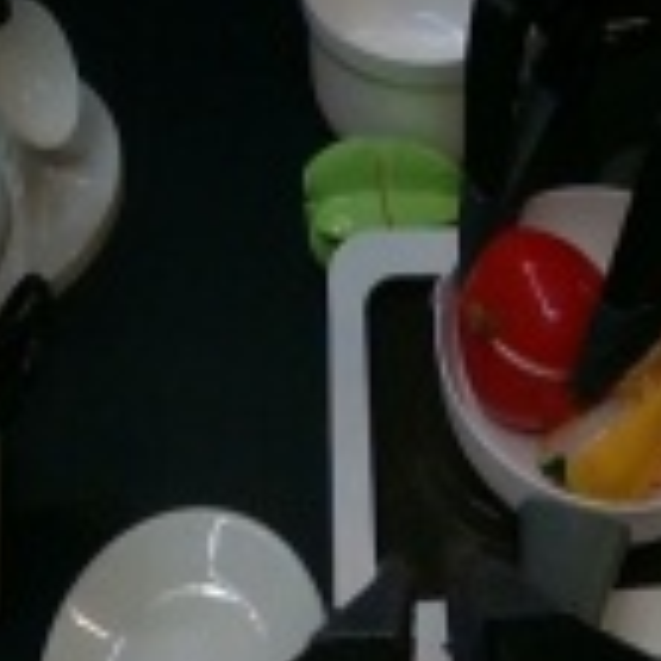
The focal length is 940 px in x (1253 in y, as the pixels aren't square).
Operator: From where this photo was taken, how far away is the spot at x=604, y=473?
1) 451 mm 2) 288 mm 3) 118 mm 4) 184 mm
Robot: 2) 288 mm
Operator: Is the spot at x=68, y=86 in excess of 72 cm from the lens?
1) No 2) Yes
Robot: 1) No
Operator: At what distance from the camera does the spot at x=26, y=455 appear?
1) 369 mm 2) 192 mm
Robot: 1) 369 mm
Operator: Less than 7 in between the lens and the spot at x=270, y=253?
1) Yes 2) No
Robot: 2) No
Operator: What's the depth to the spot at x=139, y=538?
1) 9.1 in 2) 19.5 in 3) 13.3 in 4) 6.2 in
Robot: 3) 13.3 in
